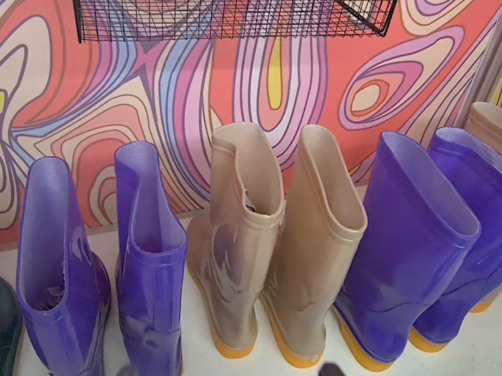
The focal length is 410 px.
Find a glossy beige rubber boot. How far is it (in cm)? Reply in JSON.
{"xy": [235, 231], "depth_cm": 41.3}
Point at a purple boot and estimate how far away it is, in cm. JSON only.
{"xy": [421, 234], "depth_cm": 41.2}
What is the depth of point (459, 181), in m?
0.51
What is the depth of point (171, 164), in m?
0.74
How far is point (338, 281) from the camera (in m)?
0.43
